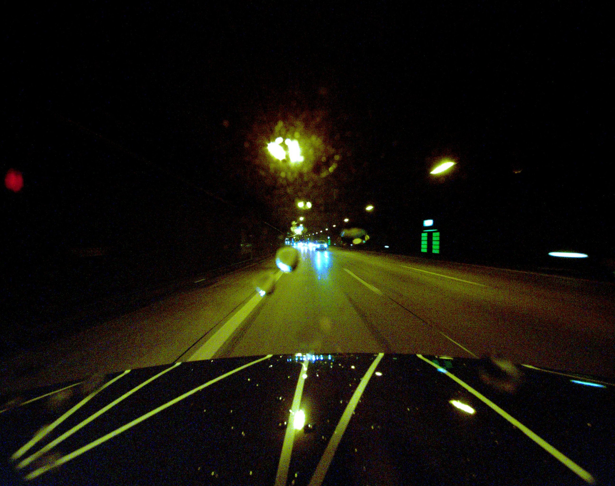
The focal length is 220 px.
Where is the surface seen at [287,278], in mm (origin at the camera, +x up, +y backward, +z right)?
(-1586, -10274, -1026)

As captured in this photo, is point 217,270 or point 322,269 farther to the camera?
point 322,269

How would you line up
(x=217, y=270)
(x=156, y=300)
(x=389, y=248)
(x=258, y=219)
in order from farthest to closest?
(x=389, y=248), (x=258, y=219), (x=217, y=270), (x=156, y=300)

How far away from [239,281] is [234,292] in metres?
2.31

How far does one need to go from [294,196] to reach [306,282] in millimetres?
8516

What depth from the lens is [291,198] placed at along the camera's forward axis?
16.4 metres

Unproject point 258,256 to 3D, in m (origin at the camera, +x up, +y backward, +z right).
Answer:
(-1.18, -23.44, -5.40)

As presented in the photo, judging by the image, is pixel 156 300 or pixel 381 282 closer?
pixel 156 300

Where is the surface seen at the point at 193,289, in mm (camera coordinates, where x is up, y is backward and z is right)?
(-1649, -8026, -4262)

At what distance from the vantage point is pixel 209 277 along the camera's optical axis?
34.5ft

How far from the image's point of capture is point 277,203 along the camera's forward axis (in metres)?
18.8

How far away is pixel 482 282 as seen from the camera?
8.46 meters

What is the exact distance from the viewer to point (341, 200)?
55.7ft

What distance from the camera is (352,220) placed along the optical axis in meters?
32.1

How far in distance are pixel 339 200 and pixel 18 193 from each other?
15.7m

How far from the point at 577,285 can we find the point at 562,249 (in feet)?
8.86

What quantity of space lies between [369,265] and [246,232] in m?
10.5

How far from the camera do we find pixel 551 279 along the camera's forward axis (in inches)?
337

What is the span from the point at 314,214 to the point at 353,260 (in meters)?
9.66

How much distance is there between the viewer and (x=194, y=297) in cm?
719

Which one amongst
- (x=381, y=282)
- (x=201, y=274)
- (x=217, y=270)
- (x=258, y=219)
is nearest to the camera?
(x=381, y=282)

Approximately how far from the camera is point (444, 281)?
348 inches

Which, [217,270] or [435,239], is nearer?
[217,270]
